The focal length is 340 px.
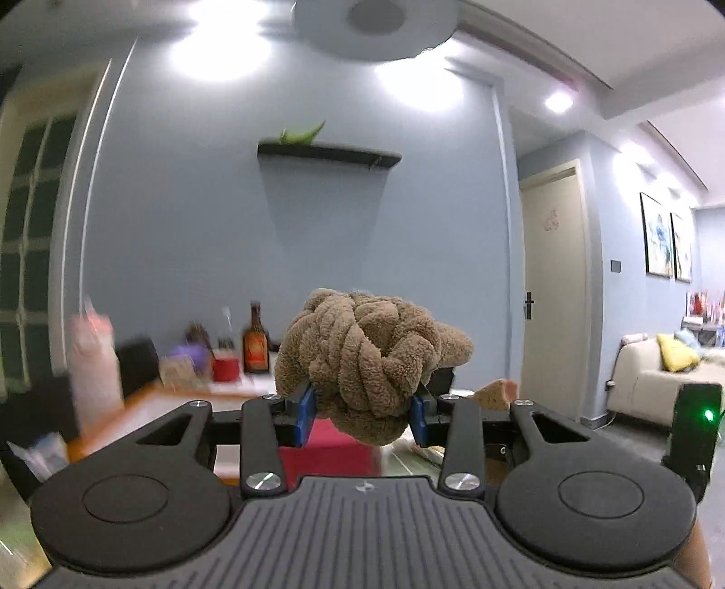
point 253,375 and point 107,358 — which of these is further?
point 253,375

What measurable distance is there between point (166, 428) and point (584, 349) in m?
2.82

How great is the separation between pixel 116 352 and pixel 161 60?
134.7cm

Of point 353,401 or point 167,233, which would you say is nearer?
point 353,401

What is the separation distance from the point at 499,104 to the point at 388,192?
992 mm

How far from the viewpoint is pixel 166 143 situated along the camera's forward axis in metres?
1.12

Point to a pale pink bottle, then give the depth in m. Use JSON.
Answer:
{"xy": [93, 358], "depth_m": 0.325}

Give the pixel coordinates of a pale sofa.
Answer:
[653,385]

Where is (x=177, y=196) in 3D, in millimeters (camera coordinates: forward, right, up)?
(1152, -734, 431)

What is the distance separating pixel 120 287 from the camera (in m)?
1.09

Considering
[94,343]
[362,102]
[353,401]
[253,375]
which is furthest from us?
[362,102]

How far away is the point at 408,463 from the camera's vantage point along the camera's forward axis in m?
0.51

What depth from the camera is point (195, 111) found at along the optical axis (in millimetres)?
1152

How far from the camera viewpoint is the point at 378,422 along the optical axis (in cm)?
13.1

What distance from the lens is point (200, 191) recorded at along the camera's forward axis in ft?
3.88

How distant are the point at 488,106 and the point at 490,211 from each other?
2.169 feet

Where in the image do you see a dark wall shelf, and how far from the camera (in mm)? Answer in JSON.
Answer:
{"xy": [329, 153], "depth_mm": 1257}

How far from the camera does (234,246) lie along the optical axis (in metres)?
1.23

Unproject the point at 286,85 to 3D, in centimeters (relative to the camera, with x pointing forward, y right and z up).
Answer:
(127.0, -34.1, 99.2)

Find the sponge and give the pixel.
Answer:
(496, 393)

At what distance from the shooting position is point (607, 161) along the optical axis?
2090 millimetres

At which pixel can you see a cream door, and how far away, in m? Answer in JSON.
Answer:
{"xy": [553, 289], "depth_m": 2.575}

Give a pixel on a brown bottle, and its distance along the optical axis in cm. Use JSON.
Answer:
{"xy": [256, 345], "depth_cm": 109.2}
